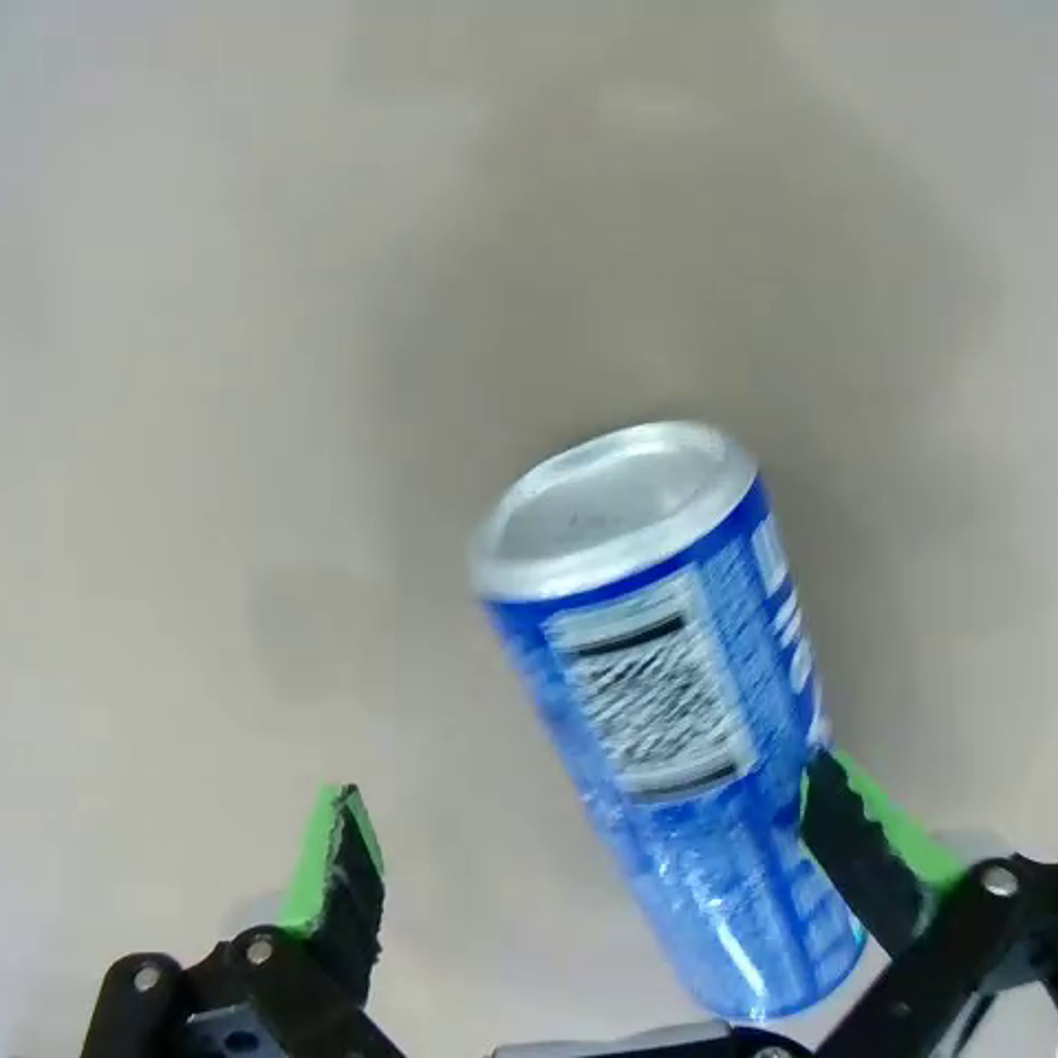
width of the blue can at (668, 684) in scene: 4.5 centimeters.
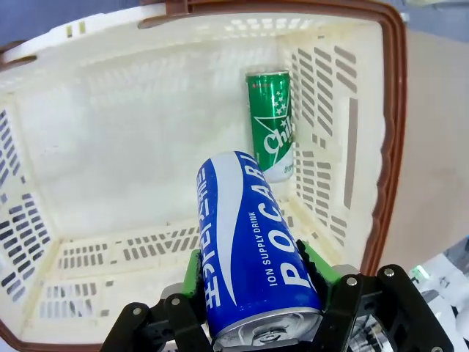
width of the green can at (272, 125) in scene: 4.9 centimeters.
